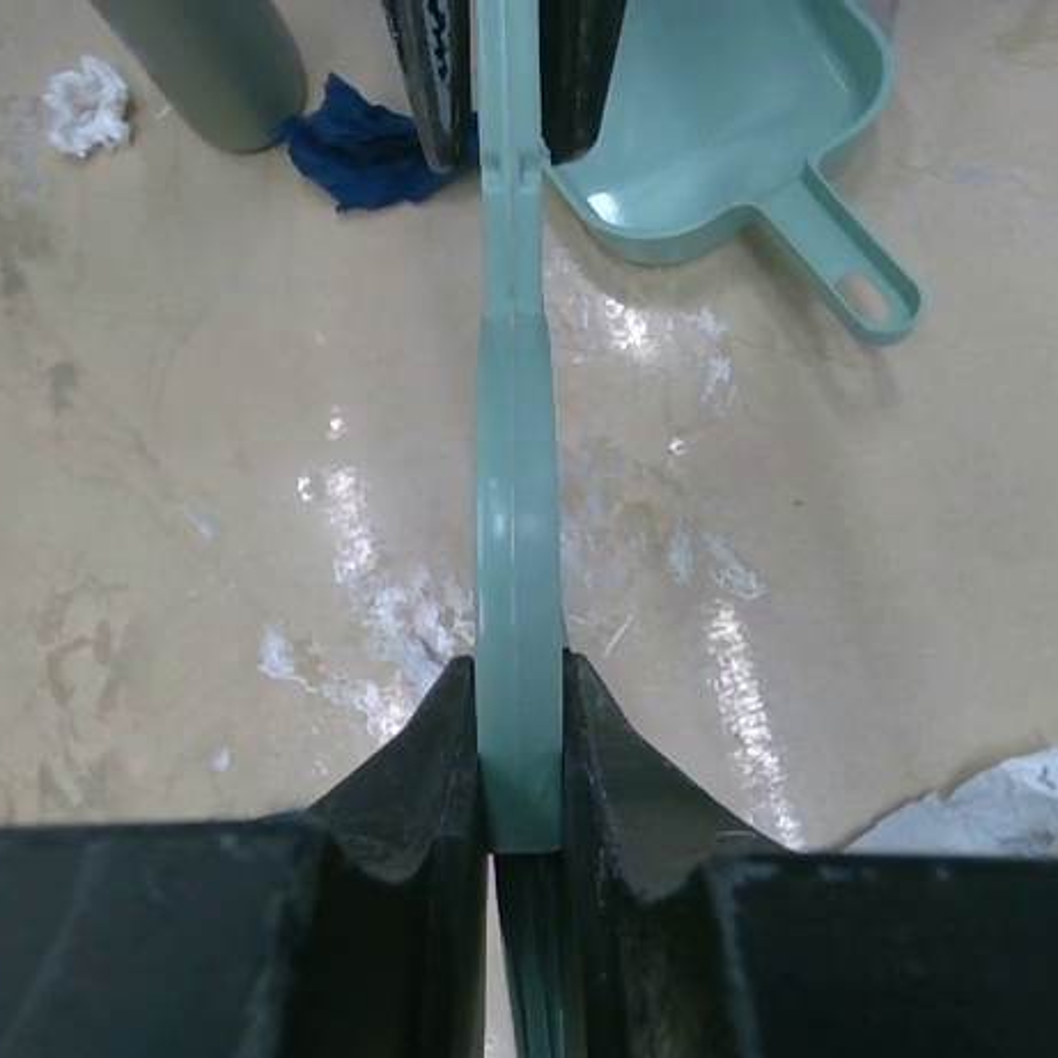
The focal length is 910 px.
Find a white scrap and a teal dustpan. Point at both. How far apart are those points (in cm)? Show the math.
White scrap: pixel (88, 102), depth ~ 40.6 cm
Teal dustpan: pixel (740, 97), depth ~ 37.7 cm
Offset across the image ~ 29.0 cm
Depth offset = 40.6 - 37.7 = 2.9 cm
Straight-line distance = sqrt(offset across the image**2 + depth offset**2) = sqrt(29.0**2 + 2.9**2) = 29.1 cm
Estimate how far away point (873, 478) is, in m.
0.352
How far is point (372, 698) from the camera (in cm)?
36.4
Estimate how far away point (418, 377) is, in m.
0.381
